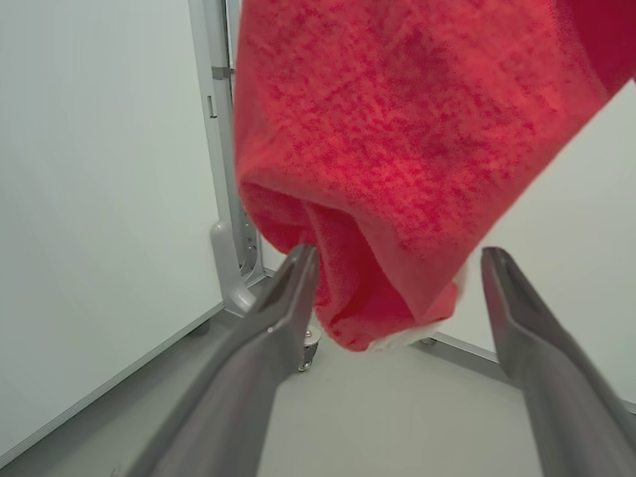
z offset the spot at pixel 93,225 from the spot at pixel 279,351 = 20 inches
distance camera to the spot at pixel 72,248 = 23 inches
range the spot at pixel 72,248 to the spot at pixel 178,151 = 8 inches
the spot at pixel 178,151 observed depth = 27 inches
